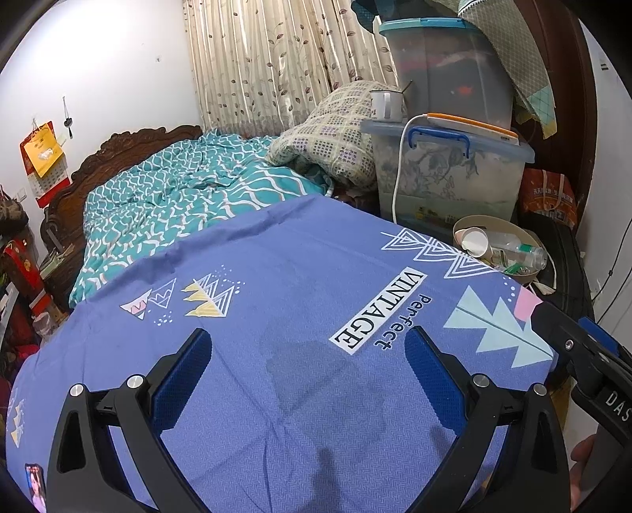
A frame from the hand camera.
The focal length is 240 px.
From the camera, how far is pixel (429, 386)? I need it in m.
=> 0.08
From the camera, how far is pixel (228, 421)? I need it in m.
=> 0.19
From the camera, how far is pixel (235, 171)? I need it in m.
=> 1.05
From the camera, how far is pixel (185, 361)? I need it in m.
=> 0.08
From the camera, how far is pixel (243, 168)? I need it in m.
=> 1.03
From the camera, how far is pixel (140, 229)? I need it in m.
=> 0.79
